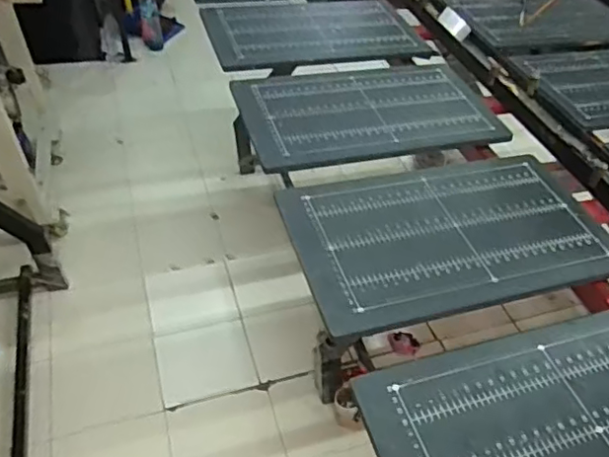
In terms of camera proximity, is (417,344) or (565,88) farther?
(417,344)

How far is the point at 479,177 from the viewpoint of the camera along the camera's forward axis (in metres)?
1.278

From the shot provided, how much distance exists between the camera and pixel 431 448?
0.742 meters

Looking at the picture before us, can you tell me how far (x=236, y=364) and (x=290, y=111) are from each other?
95.8cm

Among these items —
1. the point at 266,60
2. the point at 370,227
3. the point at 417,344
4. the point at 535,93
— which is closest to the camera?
the point at 370,227

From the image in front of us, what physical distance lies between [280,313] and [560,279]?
1320mm

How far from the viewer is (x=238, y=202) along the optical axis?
269.8 cm

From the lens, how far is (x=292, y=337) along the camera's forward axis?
2.106 metres

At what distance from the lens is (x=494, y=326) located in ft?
6.841

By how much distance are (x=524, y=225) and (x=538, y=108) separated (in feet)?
1.734

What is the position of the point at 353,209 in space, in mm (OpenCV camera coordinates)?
(104, -35, 1178)

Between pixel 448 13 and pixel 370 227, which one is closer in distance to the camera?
pixel 370 227

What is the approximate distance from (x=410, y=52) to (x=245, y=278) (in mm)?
1027

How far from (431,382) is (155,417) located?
1.266 m

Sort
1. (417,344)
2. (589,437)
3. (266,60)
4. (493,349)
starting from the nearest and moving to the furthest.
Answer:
1. (589,437)
2. (493,349)
3. (266,60)
4. (417,344)

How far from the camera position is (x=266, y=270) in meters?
2.323

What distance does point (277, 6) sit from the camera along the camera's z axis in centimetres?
211.8

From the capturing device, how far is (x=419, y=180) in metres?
1.279

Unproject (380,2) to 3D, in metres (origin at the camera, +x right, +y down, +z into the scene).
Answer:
(0.280, -0.776, 2.124)

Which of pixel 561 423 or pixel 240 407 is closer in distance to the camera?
pixel 561 423

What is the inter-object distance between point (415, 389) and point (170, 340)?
1.469m

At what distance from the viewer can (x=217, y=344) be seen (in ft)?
6.903

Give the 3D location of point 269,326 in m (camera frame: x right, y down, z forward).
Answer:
(-0.118, 0.363, 2.160)
